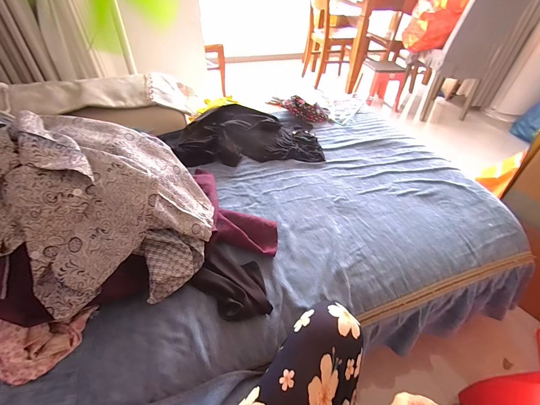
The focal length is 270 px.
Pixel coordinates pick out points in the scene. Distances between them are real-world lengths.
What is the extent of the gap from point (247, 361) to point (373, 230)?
405 millimetres

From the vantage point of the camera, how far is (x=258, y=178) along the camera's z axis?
0.802 meters

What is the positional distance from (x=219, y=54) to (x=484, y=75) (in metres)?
2.111

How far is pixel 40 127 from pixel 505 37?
2845 mm

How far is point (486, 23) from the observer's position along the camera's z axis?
1851 mm

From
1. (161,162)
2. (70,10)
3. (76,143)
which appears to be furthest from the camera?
(70,10)

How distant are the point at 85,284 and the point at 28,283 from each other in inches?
2.78

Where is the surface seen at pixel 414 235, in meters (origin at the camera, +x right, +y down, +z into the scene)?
(0.351, 0.079, 0.653)

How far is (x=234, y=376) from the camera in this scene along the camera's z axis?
0.450m

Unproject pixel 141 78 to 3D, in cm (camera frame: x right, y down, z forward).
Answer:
(-47.0, -45.4, 98.5)

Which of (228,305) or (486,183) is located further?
(486,183)

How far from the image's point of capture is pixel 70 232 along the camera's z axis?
0.390 m

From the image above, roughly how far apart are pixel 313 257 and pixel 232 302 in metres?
0.202

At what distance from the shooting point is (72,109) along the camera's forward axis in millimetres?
814

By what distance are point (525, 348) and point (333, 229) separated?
36.48 inches

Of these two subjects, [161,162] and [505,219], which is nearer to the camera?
[161,162]

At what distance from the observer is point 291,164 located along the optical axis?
857mm

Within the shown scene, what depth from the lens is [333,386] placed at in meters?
0.368

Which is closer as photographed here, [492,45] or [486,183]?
[486,183]

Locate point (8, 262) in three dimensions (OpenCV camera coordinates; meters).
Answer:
(-0.362, 0.083, 0.374)

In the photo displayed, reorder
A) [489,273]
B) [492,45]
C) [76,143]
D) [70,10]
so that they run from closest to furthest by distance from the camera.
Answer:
[76,143] → [489,273] → [70,10] → [492,45]

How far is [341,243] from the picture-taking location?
0.620 metres

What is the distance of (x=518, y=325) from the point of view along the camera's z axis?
99.4 cm
